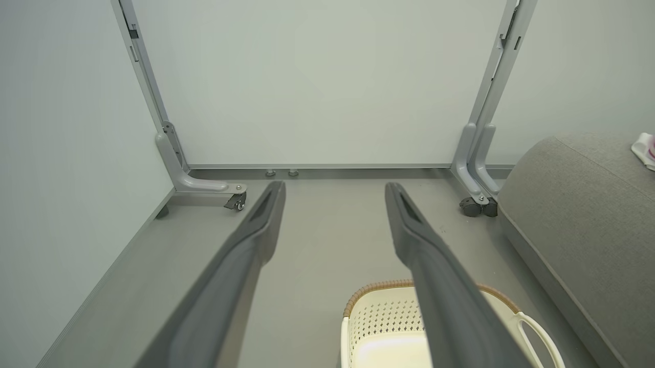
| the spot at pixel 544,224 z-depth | 0.515 m |
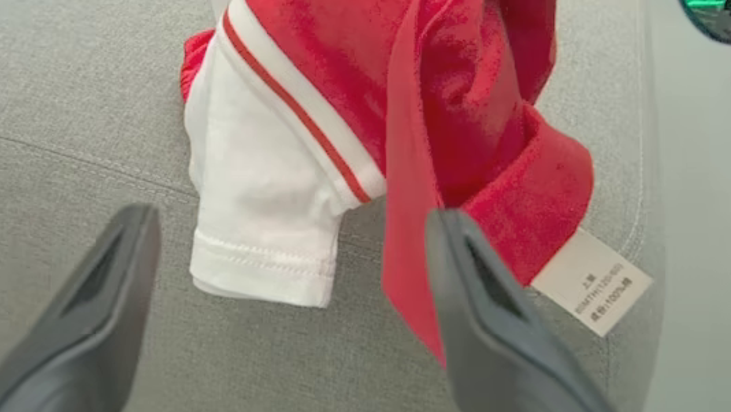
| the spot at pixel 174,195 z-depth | 0.348 m |
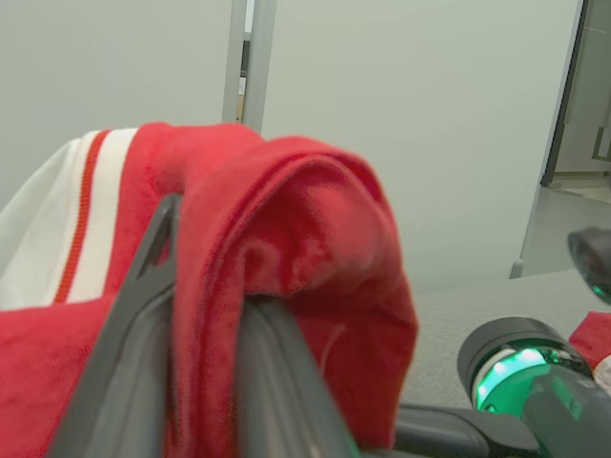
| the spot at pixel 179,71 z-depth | 0.730 m |
